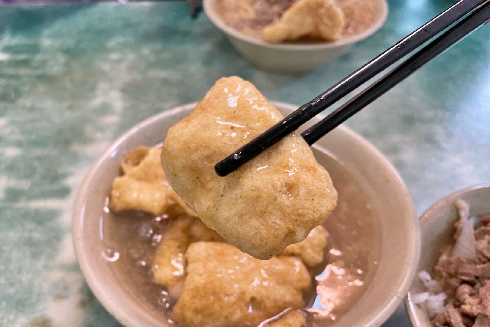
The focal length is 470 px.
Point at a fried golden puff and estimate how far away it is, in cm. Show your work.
Pixel: (259, 184)
Edge pixels: (192, 111), (305, 236)
Span in the image = sqrt((305 - 192)^2 + (236 - 111)^2) = 169 px
Actual span: about 5.1 cm
Depth = focal length * actual span / span in the image = 470 * 5.1 / 169 = 14.2 cm
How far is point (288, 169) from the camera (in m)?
0.14
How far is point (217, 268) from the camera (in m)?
0.18
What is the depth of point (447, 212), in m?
0.18
